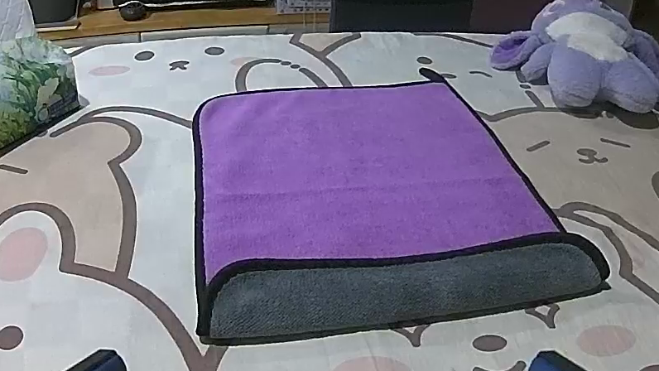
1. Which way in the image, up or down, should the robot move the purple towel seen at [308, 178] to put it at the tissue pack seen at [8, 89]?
up
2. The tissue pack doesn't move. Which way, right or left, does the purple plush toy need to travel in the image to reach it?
left
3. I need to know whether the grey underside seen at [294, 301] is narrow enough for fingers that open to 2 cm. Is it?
no
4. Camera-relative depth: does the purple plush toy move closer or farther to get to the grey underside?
closer
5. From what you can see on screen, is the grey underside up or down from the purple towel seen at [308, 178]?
down
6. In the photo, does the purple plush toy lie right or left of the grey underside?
right
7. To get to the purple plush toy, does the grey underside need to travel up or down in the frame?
up
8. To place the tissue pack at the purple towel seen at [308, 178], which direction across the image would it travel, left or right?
right
